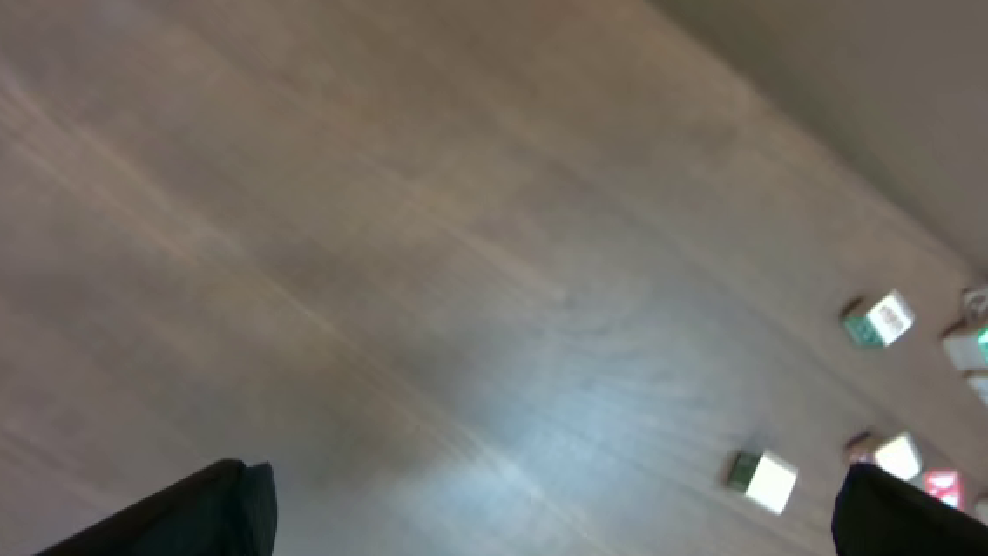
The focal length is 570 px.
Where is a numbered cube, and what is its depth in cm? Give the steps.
Location: (877, 321)
Edges: (852, 339), (905, 302)
Apparent size = √((905 − 852)² + (339 − 302)²) = 65 px
True size ≈ 4.9 cm
Depth = focal length × true size ÷ apparent size = 570 × 4.9 ÷ 65 = 43.0 cm
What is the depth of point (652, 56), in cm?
48.1
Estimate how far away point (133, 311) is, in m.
0.370
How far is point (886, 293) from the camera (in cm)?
48.2
